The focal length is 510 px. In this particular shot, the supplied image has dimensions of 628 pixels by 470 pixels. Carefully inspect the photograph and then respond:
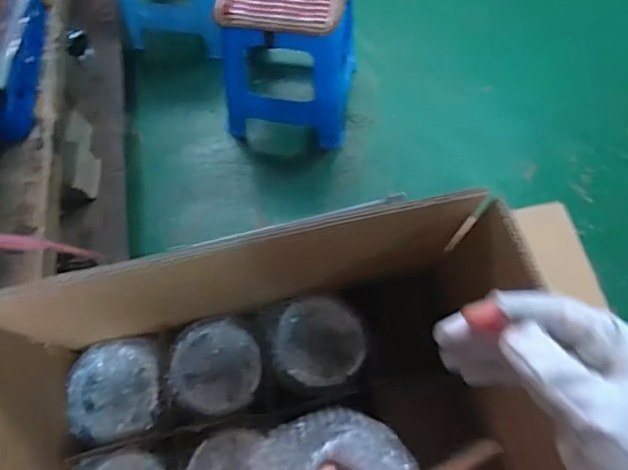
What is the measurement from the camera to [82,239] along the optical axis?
118.2 cm

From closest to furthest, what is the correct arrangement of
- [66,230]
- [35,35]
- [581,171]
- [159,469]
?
[159,469]
[35,35]
[66,230]
[581,171]

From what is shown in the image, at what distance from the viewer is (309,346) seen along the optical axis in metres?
0.60

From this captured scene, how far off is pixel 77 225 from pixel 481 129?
1.24 meters

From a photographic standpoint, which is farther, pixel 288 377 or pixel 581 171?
pixel 581 171

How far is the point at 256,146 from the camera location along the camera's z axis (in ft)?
4.68

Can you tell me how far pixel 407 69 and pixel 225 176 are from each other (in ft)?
2.85

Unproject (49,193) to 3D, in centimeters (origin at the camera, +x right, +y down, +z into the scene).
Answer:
(-44.4, -6.9, 81.7)

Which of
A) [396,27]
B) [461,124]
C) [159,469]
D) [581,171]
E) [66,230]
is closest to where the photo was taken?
[159,469]

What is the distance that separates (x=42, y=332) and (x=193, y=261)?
15.6 cm

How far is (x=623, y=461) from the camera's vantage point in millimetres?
239

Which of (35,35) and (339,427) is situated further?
(35,35)

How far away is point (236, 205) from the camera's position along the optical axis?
4.586 feet

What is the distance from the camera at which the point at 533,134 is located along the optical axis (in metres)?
1.51

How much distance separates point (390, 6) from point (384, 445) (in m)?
1.87

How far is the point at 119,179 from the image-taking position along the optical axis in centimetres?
122.1

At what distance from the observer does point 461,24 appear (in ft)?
5.76

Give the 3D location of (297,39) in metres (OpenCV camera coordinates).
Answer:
(-0.039, -0.453, 1.141)

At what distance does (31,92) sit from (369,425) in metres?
0.79

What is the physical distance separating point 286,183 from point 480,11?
0.91 m

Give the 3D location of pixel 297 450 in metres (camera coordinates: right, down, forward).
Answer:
(-0.016, 0.194, 0.476)

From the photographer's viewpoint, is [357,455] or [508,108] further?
[508,108]

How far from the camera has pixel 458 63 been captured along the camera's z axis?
1767 mm
